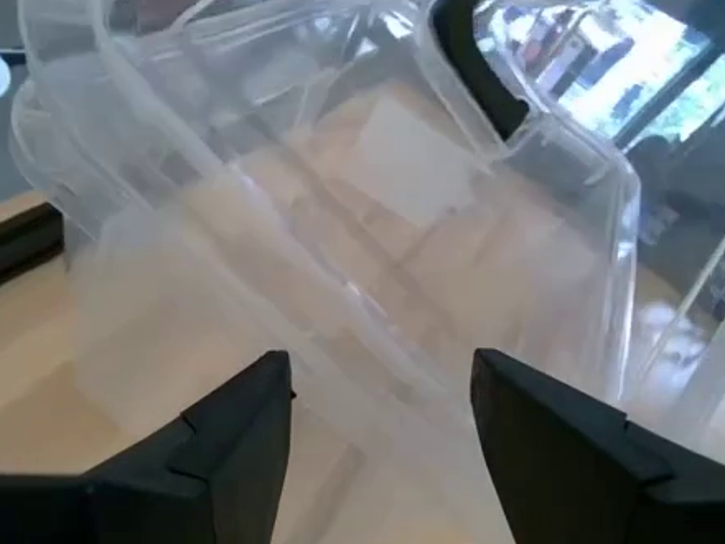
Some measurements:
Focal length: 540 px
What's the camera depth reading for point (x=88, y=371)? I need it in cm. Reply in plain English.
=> Somewhere near 24.0 centimeters.
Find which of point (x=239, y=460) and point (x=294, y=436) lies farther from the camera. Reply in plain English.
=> Point (x=294, y=436) lies farther out.
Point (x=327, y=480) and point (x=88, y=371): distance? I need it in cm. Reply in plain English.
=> About 12.7 centimeters.
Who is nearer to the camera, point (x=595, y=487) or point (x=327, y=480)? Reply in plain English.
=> Point (x=595, y=487), I think.
